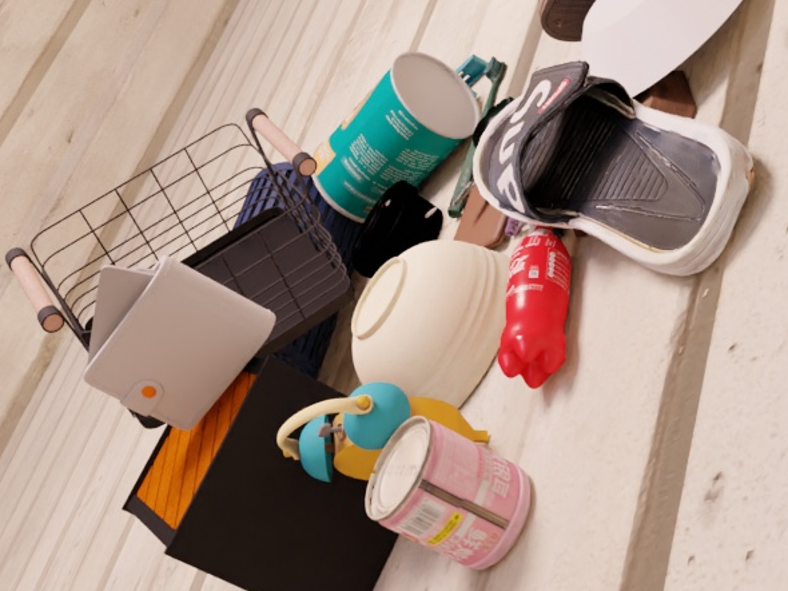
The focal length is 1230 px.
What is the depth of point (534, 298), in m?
0.785
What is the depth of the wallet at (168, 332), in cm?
83.6
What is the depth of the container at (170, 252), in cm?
101.8
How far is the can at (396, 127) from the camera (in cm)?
117.3
